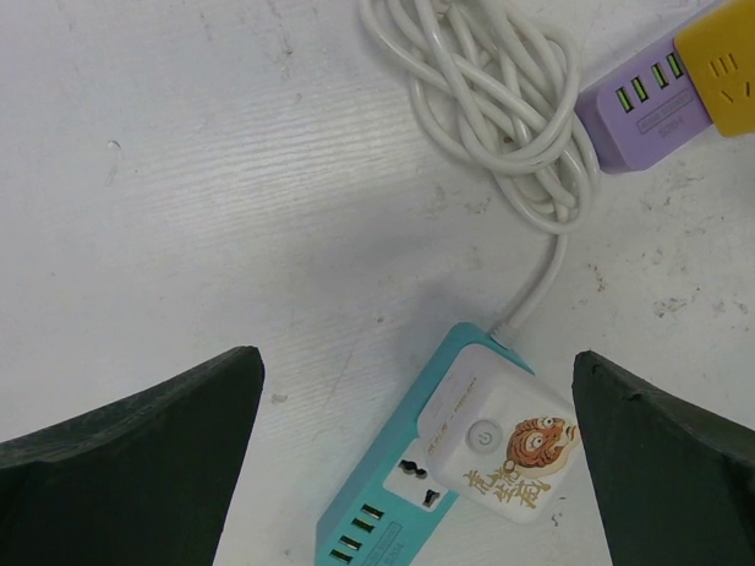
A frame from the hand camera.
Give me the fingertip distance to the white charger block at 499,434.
roughly 8.8 centimeters
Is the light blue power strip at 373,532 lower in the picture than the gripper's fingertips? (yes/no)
yes
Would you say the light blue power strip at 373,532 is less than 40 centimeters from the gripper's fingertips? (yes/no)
yes
